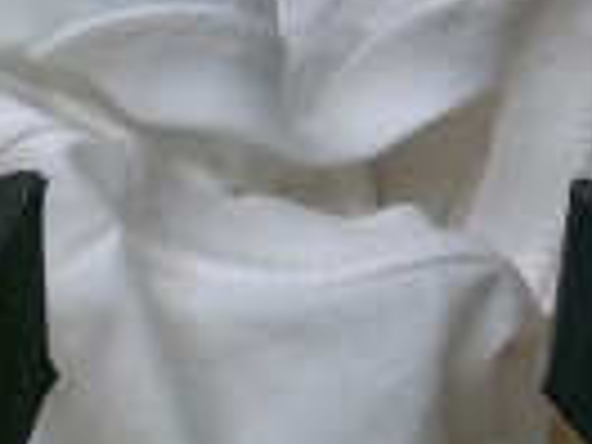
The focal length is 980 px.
In camera coordinates, the surface at column 401, row 136 has a depth of 195mm.
Along the camera's viewing axis, the surface at column 522, row 239 is 215mm out.
Along the camera's viewing axis, the surface at column 414, row 226 is 181mm out.
The surface at column 347, row 401 appears at a camera distance of 161mm.
The distance between the lens and the surface at column 91, row 419 is 159mm.
A straight line from the surface at column 522, row 239 to the surface at column 154, row 100 would be 90mm long.
